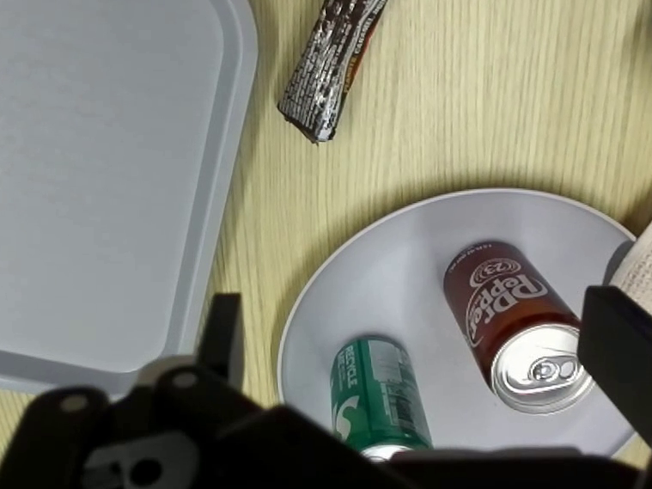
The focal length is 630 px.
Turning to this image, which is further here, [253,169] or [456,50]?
[253,169]

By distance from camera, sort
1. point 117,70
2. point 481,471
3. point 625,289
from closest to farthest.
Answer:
point 481,471 → point 117,70 → point 625,289

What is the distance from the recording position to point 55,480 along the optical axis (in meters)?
0.085

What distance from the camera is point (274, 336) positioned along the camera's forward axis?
430 millimetres

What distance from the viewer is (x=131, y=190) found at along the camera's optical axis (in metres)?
0.376

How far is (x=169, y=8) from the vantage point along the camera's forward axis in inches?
13.16

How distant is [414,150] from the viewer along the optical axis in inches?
14.91

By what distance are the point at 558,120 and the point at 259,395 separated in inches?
10.59

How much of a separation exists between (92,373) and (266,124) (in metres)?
0.214

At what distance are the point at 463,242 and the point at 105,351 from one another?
0.825 feet

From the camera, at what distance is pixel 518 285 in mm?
342

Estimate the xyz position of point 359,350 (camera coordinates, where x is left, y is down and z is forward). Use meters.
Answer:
(-0.021, 0.069, 0.412)

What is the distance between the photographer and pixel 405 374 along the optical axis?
0.398m

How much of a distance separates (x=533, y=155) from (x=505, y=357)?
13.3 centimetres

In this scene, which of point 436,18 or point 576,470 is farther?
point 436,18

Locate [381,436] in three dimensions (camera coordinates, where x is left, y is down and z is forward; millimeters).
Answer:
(-29, 102, 337)

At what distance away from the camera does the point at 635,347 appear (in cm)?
13.7
